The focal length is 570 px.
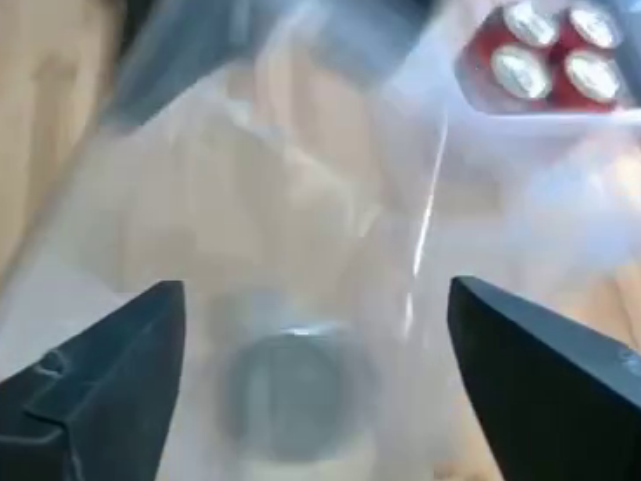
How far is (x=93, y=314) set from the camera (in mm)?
404

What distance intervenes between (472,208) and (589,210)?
0.441ft

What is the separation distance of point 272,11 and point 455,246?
346 millimetres

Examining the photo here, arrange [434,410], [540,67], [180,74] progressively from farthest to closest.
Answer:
1. [540,67]
2. [434,410]
3. [180,74]

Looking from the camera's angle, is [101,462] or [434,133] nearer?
[101,462]

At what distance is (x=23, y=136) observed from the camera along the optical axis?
1.448ft

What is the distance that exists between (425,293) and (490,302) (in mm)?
407

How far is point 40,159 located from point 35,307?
4.84 inches

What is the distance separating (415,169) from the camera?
1.792 ft

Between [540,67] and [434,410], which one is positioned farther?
[540,67]

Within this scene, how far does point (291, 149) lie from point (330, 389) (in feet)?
0.698

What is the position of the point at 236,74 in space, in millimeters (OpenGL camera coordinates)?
(-81, 158, -528)

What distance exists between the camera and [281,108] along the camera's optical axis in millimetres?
528

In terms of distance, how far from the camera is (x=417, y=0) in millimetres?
232

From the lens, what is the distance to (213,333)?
426 mm

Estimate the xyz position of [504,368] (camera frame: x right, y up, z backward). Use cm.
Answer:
(2.8, -1.9, -9.0)

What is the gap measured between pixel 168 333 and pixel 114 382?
0.022 metres

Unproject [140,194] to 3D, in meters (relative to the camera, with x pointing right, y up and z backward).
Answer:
(-0.147, 0.038, -0.452)

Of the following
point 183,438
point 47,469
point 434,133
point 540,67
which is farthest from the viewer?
point 434,133

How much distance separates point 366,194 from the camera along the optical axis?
51.9 cm

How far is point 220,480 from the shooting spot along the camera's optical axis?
1.276ft

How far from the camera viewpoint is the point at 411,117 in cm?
57.2
